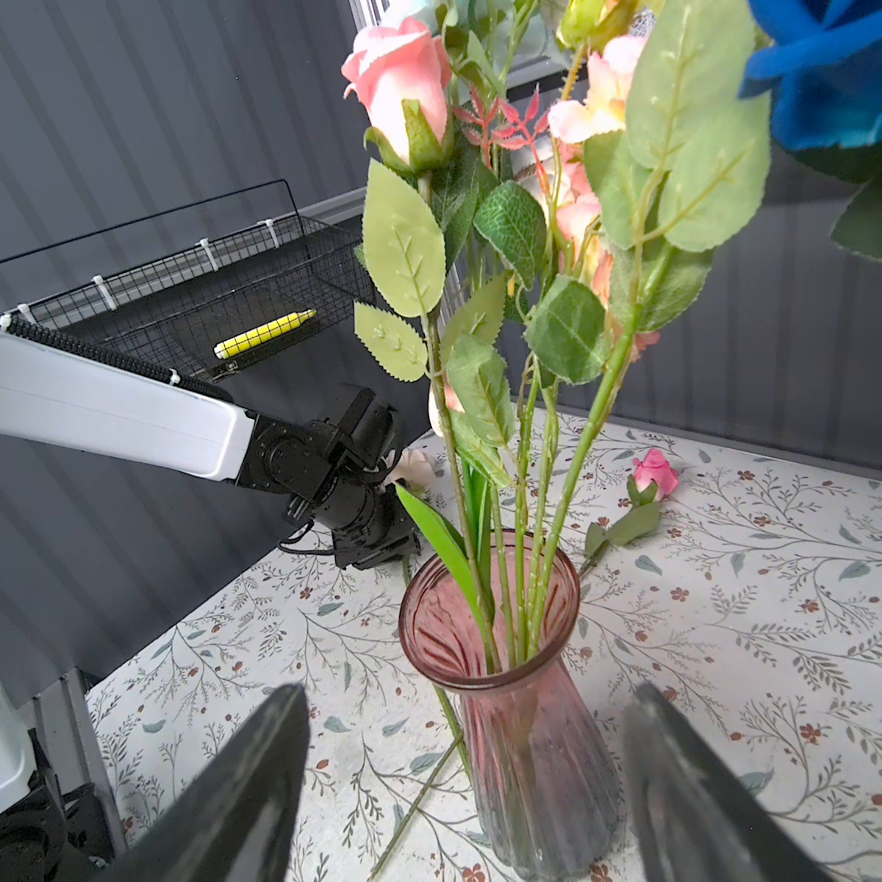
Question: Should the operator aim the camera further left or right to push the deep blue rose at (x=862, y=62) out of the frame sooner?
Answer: left

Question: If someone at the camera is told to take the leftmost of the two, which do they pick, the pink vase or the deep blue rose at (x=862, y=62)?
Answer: the pink vase

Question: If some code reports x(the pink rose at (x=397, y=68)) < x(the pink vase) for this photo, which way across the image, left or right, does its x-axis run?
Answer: right

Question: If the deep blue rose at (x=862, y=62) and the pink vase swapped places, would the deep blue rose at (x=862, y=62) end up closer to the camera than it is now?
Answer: no

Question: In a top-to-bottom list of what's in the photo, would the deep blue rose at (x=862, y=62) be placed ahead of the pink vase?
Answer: yes

